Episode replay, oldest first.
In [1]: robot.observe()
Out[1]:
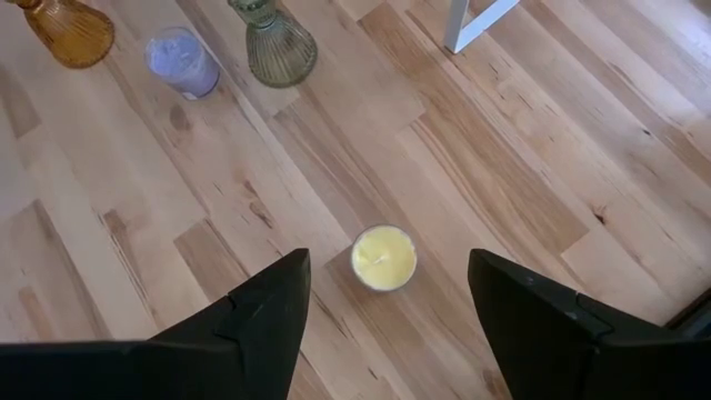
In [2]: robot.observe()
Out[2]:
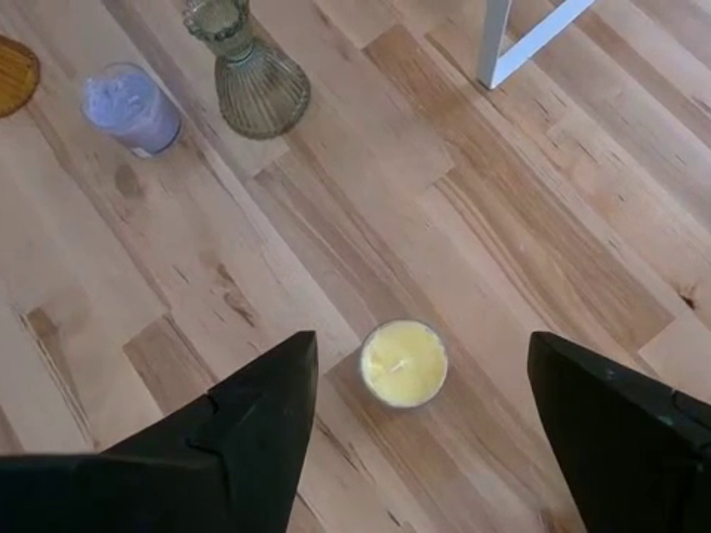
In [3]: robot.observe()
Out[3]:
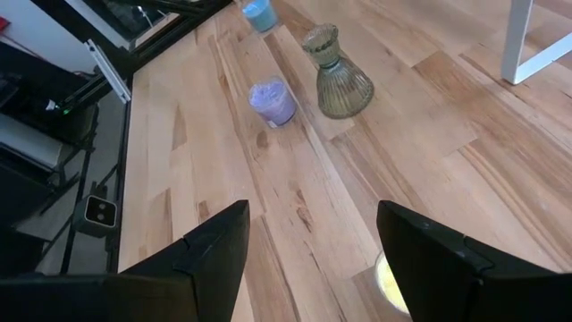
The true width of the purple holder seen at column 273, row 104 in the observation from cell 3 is 1.9 in.
